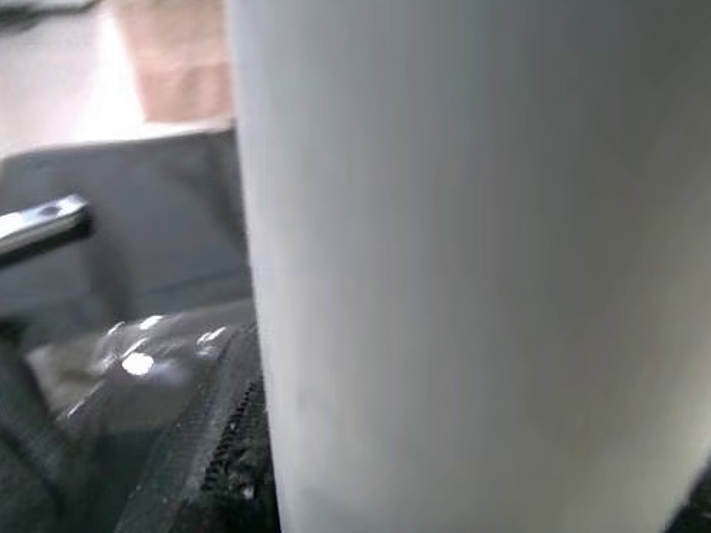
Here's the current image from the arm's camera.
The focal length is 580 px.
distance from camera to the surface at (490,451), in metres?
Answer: approximately 0.054 m
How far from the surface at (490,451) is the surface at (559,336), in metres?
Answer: approximately 0.014 m
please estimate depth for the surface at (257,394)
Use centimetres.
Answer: approximately 6.8 cm
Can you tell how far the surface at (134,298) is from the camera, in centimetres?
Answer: approximately 31.0 cm
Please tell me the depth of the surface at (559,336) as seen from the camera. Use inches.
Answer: approximately 1.9 in
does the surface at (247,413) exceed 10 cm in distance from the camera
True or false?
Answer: false
